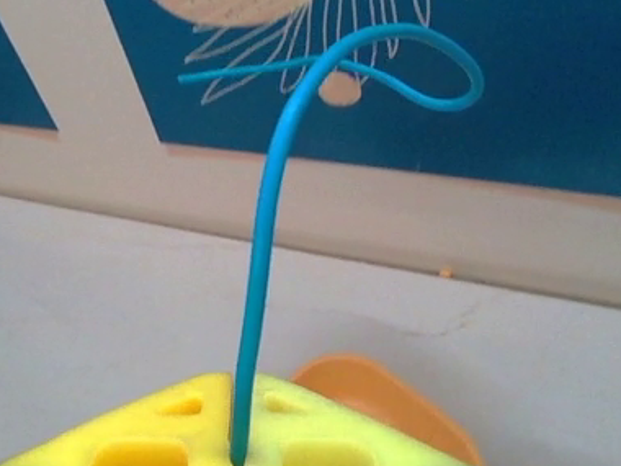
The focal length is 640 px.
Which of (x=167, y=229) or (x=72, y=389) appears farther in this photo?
(x=167, y=229)

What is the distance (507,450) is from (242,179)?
325 mm

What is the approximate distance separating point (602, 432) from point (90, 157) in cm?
53.6

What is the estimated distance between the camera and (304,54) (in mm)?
486

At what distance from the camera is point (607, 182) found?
0.51m

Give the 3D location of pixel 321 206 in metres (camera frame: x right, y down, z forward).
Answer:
(0.009, -0.026, 0.631)

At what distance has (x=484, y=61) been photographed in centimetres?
45.2

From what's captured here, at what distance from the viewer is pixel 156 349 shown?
2.066ft

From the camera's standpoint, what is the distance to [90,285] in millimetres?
683

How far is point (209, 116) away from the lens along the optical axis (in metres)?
0.57

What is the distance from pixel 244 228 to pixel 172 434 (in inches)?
24.69

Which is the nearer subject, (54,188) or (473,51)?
(473,51)

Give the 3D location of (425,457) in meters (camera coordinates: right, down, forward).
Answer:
(0.012, 0.024, 0.072)

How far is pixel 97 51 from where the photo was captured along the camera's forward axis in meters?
0.54

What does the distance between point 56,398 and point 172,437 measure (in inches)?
23.49

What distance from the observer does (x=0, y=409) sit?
60.5cm

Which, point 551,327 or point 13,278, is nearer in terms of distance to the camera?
point 551,327
